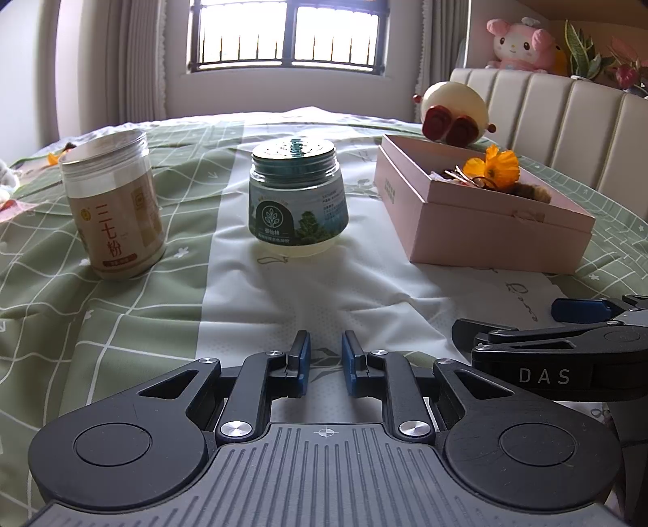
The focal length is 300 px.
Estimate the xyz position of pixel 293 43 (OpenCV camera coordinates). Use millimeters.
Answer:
(-226, -1550, 1676)

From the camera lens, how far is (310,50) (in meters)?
1.722

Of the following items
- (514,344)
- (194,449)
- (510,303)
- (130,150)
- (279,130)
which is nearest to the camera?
(194,449)

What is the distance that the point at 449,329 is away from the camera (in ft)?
0.572

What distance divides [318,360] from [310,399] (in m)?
0.025

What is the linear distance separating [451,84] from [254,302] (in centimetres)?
90.5

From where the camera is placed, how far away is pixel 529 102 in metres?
0.697

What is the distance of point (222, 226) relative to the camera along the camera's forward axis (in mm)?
262

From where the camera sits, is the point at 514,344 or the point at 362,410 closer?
the point at 514,344

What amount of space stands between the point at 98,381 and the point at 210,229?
0.565 feet

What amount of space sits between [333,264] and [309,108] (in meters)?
1.163

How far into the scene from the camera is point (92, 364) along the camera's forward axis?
116mm

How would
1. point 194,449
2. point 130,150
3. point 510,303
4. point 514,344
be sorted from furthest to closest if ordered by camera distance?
point 510,303
point 130,150
point 514,344
point 194,449

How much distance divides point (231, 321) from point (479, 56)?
5.177 feet

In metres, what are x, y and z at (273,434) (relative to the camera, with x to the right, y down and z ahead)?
(-0.011, 0.036, 0.058)

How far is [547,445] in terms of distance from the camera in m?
0.044

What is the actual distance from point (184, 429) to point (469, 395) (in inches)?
2.80

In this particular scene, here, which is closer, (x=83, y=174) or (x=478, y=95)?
(x=83, y=174)

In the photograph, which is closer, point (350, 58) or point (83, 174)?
point (83, 174)

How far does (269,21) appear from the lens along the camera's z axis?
1564mm

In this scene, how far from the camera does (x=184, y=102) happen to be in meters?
1.721

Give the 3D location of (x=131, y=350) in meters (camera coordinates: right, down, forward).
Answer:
(-0.102, 0.044, 0.131)

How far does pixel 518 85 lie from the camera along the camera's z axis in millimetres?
732
